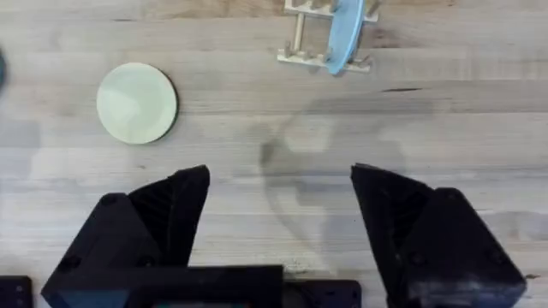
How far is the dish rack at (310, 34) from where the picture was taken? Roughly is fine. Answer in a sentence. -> The dish rack at (310, 34) lies at roughly 44 centimetres from the camera.
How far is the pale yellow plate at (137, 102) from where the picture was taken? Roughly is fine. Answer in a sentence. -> The pale yellow plate at (137, 102) lies at roughly 45 centimetres from the camera.
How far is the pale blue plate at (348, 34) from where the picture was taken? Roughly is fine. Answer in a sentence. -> The pale blue plate at (348, 34) lies at roughly 34 centimetres from the camera.
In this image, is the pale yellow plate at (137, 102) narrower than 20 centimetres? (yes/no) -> Yes
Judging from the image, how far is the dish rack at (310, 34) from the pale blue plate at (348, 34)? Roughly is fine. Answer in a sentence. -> distance from the dish rack at (310, 34) to the pale blue plate at (348, 34) is roughly 11 centimetres
